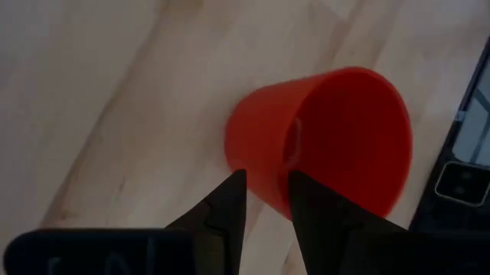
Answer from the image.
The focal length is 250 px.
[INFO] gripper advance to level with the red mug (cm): 8.7
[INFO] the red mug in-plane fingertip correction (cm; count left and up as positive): [-4.6, +0.1]
